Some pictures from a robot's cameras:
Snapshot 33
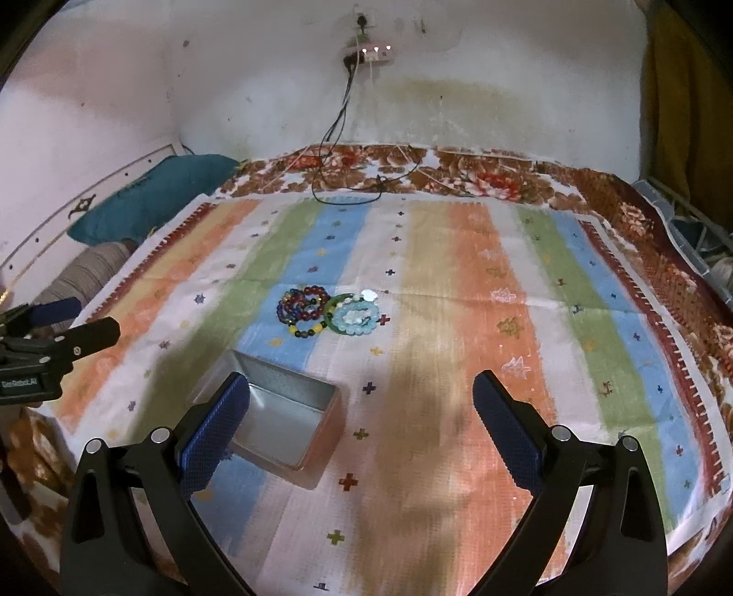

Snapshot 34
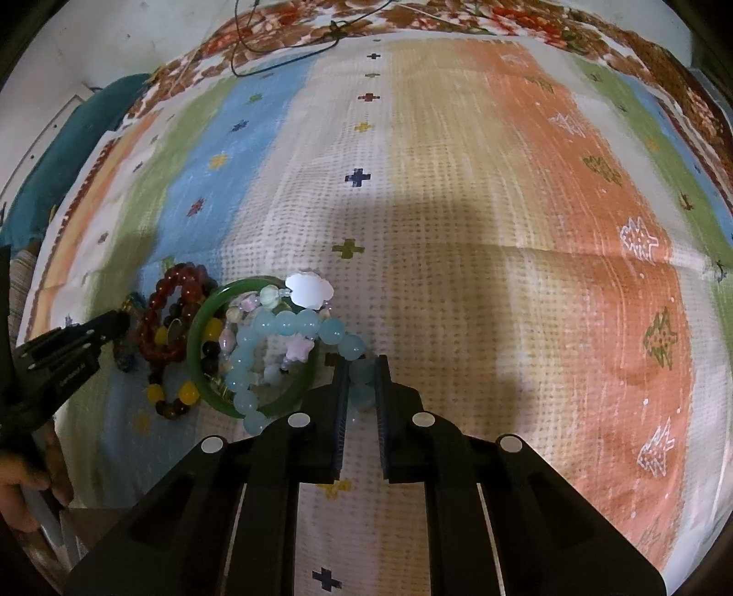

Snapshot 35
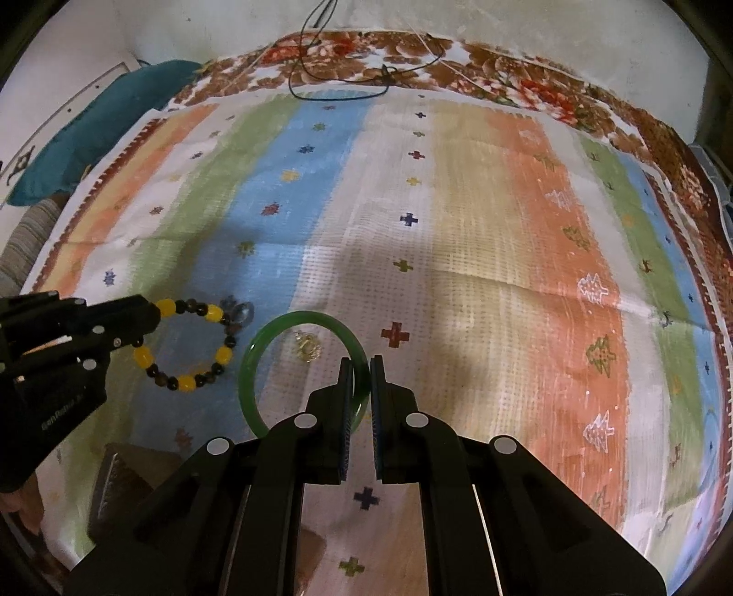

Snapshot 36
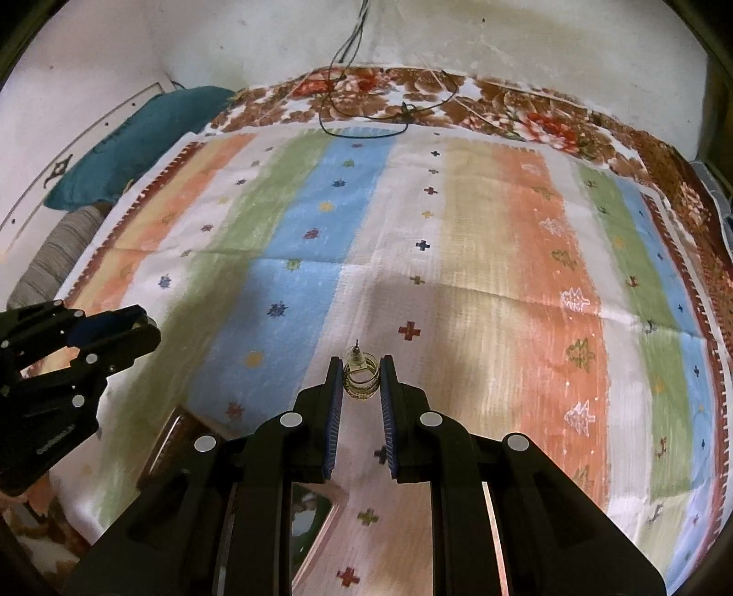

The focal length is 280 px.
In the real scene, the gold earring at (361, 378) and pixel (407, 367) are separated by 14 centimeters, point to point.
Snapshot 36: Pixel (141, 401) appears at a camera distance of 23 centimeters.
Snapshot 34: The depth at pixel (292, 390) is 12 centimeters.
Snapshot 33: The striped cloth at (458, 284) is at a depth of 45 centimeters.
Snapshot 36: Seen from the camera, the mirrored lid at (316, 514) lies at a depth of 13 centimeters.
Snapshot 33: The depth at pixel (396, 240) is 57 centimeters.
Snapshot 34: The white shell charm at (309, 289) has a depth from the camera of 13 centimeters.
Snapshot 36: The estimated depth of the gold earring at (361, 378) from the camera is 12 centimeters.
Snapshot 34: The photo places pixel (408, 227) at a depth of 15 centimeters.
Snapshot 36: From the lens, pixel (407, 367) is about 24 centimeters away.
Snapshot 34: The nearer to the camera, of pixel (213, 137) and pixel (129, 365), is pixel (129, 365).
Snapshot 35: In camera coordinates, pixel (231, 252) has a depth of 25 centimeters.
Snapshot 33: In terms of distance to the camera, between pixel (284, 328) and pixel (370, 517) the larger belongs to pixel (284, 328).
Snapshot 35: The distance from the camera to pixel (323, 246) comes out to 24 centimeters.
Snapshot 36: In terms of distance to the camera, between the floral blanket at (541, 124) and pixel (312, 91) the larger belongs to pixel (312, 91).
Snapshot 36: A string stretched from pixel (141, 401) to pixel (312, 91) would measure 86 centimeters.
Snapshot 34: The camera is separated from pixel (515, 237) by 13 centimeters.
